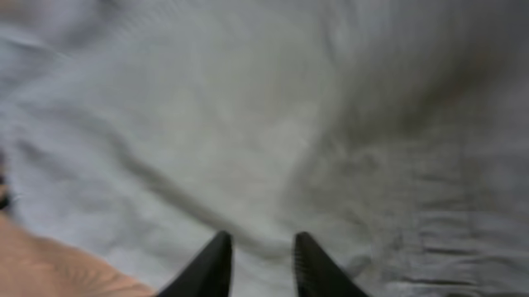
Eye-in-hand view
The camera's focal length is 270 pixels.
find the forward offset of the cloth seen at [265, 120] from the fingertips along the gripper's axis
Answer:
About 82 mm, forward only.
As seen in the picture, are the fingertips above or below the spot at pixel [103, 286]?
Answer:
In the picture, the fingertips are above the spot at pixel [103, 286].
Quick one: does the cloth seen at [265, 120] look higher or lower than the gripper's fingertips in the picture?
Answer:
In the picture, the cloth seen at [265, 120] appears higher than the gripper's fingertips.
